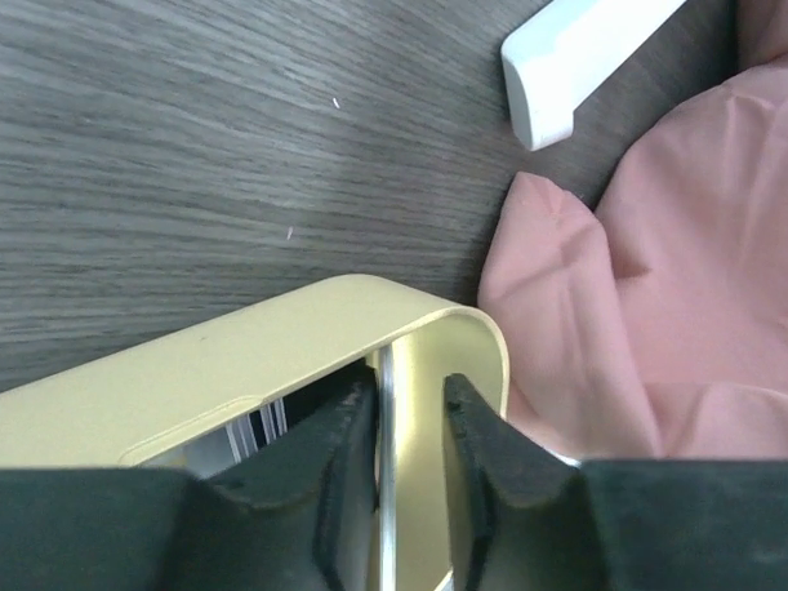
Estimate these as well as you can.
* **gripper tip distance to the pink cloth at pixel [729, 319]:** 143 mm
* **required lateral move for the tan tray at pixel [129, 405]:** left
